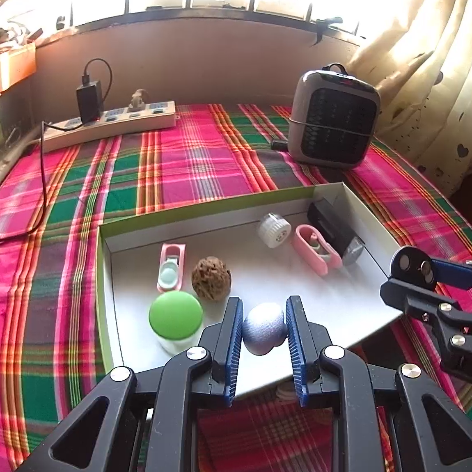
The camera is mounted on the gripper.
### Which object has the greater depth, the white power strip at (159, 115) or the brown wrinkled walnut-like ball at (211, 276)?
The white power strip.

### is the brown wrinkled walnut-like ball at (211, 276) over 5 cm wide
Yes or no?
No.

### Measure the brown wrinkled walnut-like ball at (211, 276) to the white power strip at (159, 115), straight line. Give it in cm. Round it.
Approximately 32 cm.

